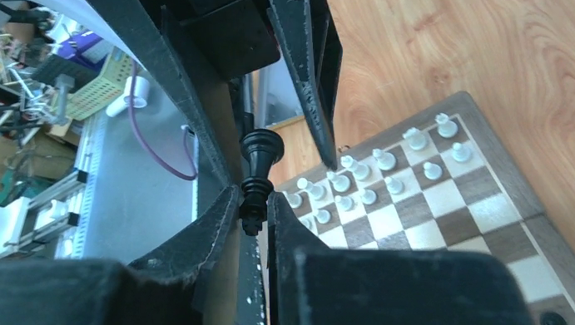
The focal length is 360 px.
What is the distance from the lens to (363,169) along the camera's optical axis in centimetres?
40.6

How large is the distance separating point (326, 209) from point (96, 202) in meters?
0.603

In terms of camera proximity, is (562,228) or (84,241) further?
(84,241)

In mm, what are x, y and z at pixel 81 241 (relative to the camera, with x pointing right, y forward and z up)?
(-450, 755, -172)

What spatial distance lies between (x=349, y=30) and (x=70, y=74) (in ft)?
2.486

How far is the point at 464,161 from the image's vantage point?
0.351m

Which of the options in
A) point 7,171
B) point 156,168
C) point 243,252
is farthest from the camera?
point 7,171

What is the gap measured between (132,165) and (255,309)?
455mm

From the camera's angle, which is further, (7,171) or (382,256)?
(7,171)

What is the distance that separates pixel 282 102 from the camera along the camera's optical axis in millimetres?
554

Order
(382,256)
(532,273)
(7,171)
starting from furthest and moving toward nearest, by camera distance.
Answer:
(7,171) → (532,273) → (382,256)

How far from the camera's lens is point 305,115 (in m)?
0.157

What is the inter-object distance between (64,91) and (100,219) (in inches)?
15.23

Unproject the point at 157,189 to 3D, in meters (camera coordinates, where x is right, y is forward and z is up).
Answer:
(-0.246, 0.666, -0.052)

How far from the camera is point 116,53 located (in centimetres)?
83.9

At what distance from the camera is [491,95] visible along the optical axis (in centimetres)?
38.4

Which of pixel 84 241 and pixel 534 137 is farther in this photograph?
pixel 84 241

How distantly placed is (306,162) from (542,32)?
0.978ft

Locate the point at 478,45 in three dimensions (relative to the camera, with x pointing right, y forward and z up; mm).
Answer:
(217, 414, 134)

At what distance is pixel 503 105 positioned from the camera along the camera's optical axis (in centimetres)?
37.4

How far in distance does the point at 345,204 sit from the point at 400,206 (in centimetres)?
5.9

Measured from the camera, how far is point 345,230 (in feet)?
1.293

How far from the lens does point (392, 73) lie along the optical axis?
1.528 ft
